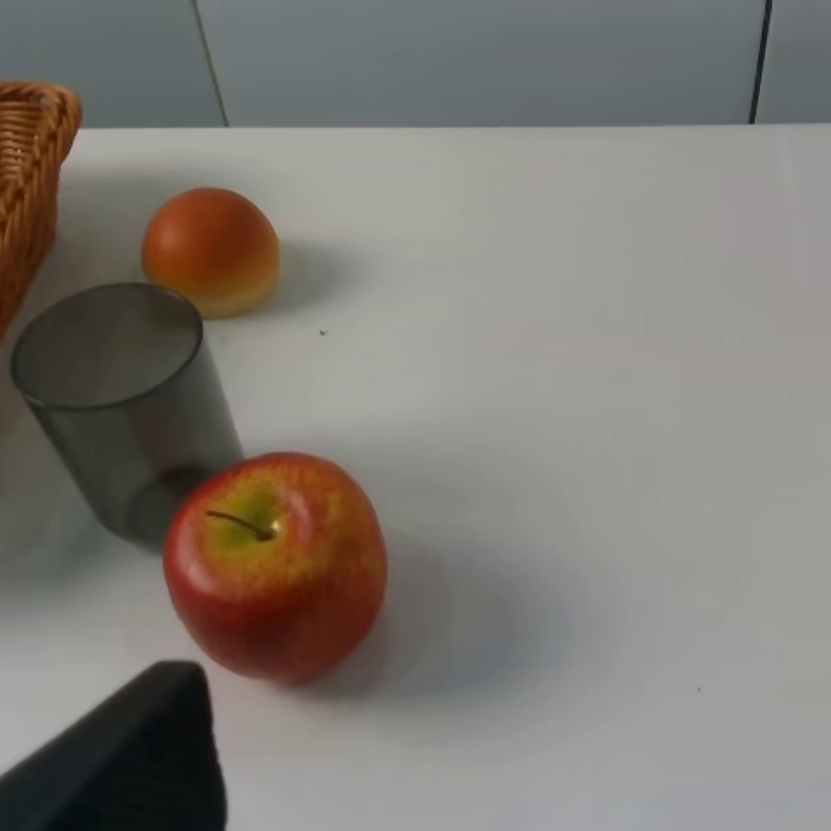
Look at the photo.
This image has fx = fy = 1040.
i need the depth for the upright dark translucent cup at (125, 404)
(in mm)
Close to 372 mm.
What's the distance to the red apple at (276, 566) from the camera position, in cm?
About 35.9 cm.
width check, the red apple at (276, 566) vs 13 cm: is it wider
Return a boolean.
false
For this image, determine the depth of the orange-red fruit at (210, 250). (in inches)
20.3 in from the camera.
